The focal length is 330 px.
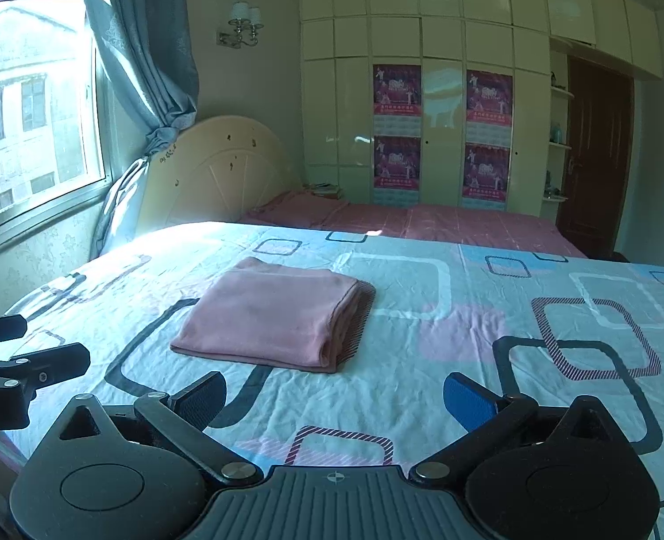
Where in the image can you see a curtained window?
(40, 122)

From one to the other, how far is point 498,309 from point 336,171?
244.4 centimetres

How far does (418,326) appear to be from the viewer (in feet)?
1.677

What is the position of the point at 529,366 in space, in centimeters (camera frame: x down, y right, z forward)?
(13.6, 29.0, 40.7)

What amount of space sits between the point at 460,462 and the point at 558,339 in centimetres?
54.1

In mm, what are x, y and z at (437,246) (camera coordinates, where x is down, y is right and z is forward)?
(-62, 268, 817)

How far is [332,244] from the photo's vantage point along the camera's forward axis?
0.839m

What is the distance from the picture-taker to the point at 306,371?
1.383ft

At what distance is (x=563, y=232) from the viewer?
2.770m

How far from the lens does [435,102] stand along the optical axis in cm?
231.6

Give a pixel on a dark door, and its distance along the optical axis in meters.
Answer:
(597, 153), 2.359 meters

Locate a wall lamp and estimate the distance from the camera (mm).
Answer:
(243, 27), 1424 mm

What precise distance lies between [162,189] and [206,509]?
141.8cm

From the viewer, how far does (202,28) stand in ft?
4.222

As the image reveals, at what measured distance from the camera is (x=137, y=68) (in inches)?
35.38

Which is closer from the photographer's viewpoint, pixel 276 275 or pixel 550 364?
pixel 550 364

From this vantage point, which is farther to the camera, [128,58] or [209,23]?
[209,23]

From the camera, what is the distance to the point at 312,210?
2.118 meters

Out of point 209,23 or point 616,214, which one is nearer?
point 209,23

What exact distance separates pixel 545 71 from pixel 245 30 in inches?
88.24
